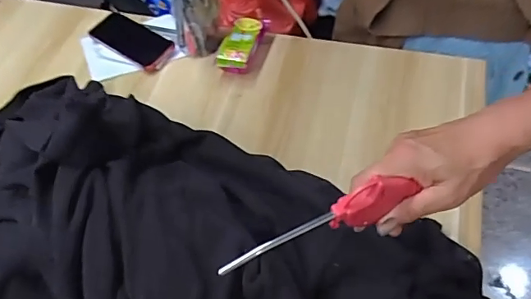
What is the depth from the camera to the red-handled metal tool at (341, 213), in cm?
36.7
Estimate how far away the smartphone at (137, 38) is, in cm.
85.9
